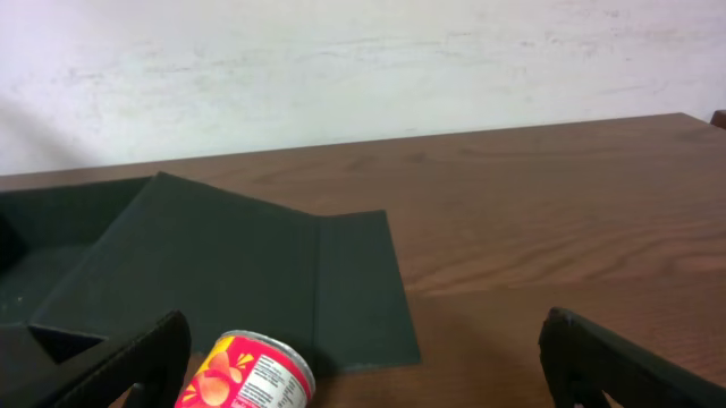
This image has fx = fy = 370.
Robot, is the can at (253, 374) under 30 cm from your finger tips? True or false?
True.
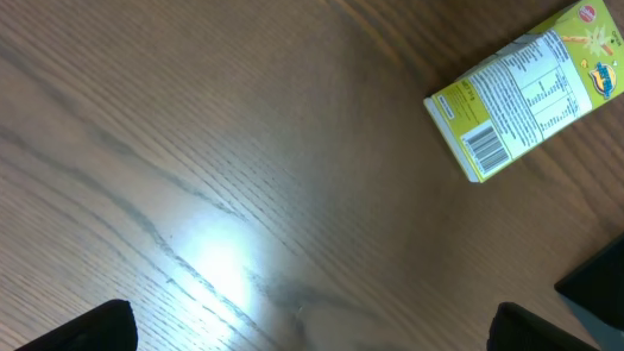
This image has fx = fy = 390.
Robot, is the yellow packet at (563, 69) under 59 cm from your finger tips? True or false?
True.
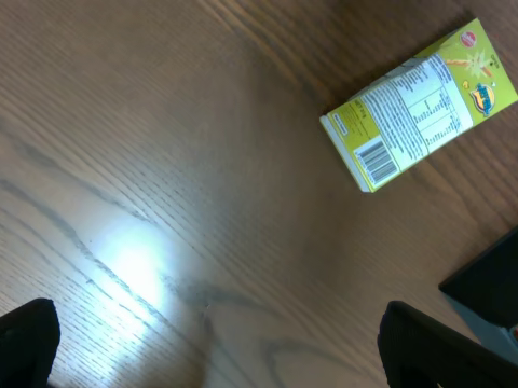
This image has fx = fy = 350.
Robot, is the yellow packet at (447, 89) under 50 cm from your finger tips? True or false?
True.
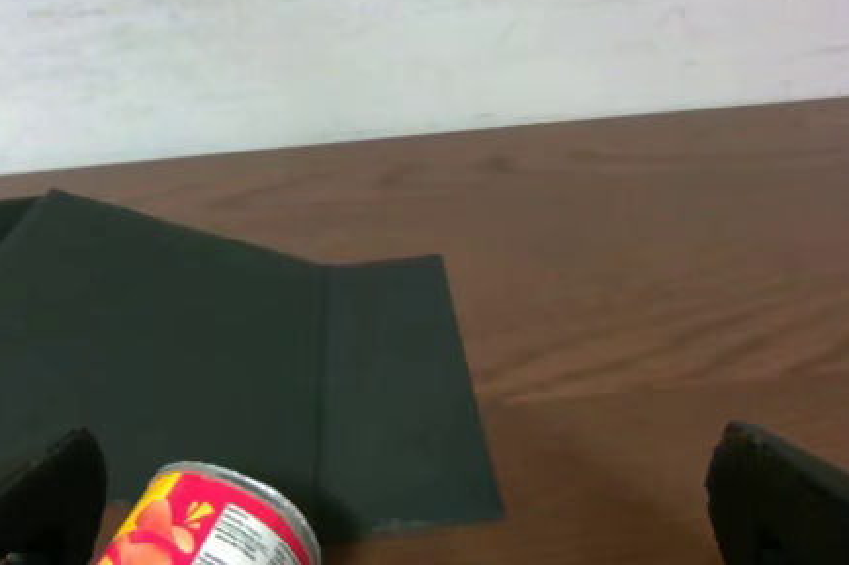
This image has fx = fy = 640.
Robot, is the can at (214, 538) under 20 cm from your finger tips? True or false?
True.
